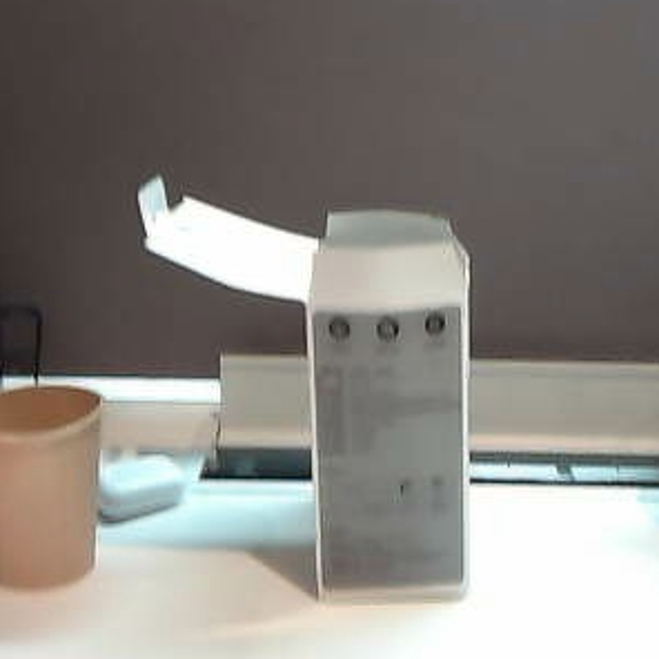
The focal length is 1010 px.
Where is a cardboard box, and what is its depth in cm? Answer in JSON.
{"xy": [388, 401], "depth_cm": 49.5}
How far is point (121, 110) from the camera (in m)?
0.71
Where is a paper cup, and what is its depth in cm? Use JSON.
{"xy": [32, 479], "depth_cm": 50.9}
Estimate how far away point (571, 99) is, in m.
0.71
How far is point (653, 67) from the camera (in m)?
0.70
